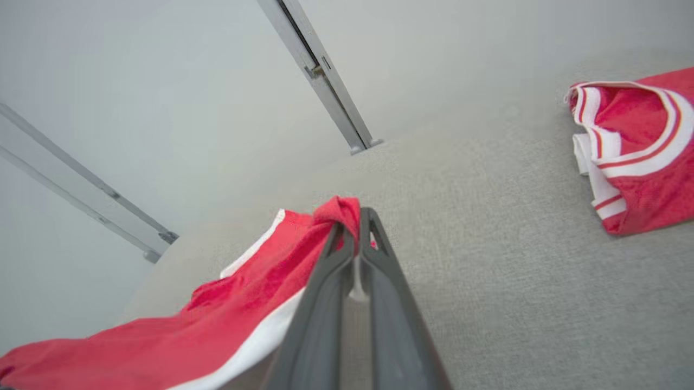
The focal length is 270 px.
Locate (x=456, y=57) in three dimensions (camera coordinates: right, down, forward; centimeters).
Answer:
(27.3, -33.3, 64.4)

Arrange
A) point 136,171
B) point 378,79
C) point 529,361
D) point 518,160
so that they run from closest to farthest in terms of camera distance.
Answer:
point 529,361, point 518,160, point 378,79, point 136,171

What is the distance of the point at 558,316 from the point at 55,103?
133.8cm

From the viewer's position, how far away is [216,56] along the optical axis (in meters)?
0.695

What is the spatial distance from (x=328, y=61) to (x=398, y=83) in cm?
19.1

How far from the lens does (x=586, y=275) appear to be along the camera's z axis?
193mm

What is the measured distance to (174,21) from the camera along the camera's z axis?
2.118ft

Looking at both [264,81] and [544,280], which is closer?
[544,280]

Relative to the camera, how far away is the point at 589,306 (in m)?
0.180

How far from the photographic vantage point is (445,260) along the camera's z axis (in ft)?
0.835

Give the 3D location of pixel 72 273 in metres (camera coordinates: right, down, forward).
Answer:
(-1.008, 0.298, 0.948)

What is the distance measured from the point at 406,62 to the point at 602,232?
0.583 m

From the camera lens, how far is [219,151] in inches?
35.53

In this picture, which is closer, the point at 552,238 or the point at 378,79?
the point at 552,238

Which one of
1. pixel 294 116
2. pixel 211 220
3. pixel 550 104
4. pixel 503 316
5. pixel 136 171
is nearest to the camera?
pixel 503 316

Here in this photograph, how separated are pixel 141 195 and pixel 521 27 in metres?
1.401

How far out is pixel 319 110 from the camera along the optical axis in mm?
771

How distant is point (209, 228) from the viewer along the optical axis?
0.597 meters

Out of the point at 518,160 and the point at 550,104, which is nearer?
the point at 518,160

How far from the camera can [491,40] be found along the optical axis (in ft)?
2.008

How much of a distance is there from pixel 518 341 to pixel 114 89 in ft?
3.604

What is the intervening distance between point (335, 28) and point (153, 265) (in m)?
1.231

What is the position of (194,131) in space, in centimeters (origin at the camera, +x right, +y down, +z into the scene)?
(-48.3, -20.1, 85.8)
